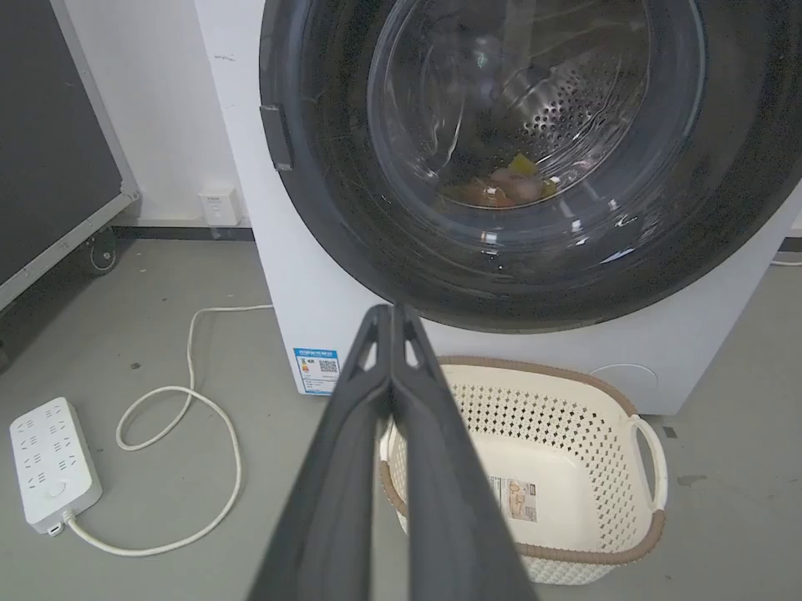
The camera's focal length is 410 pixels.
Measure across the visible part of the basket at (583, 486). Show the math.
Physical size ~ 25.1 cm
Endpoints: (534, 365), (616, 566)
Apparent size = sqrt((616 - 534)**2 + (566 - 365)**2) = 217 px
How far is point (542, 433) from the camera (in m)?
0.616
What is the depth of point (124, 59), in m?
0.919
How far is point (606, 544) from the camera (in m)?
0.481
